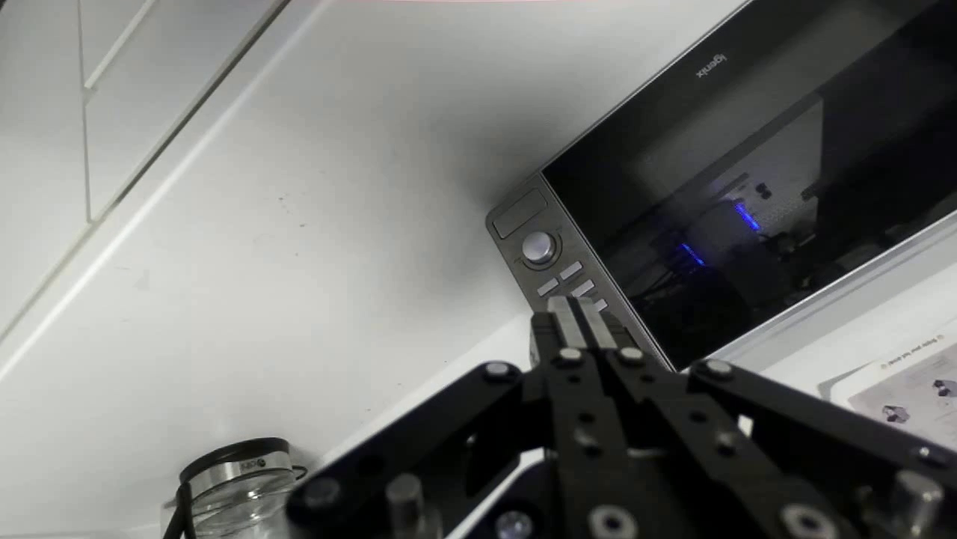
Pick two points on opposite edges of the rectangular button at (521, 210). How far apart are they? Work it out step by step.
True span ≈ 5.8 cm
Endpoints: (496, 230), (541, 195)
Apparent span = √((541 − 496)² + (230 − 195)²) = 57 px
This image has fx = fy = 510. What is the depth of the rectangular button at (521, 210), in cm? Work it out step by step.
Depth = focal length × true span / apparent span = 510 × 5.8 / 57 = 51.9 cm
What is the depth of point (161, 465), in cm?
73.5
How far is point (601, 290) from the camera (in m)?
0.46
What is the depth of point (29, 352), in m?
0.45
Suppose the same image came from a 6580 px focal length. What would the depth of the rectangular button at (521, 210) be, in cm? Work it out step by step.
Depth = focal length × true span / apparent span = 6580 × 5.8 / 57 = 669.5 cm
